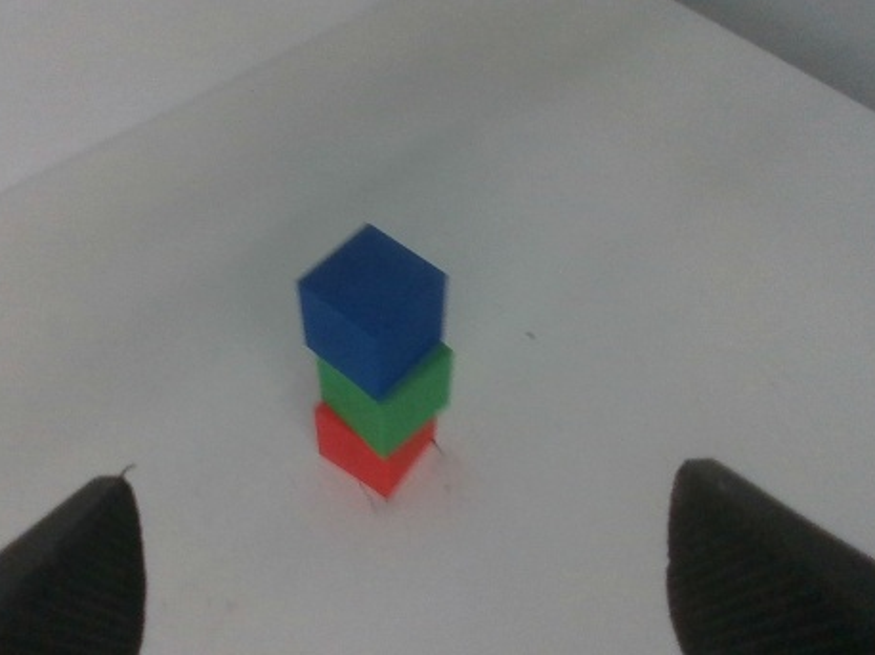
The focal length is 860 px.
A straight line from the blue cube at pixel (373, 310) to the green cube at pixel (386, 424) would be 0.07 meters long.
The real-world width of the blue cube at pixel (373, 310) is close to 0.07 meters.
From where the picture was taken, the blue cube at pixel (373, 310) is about 0.39 meters away.
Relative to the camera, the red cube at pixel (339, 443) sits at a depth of 0.48 meters.
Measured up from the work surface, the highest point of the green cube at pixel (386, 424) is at 0.09 meters.
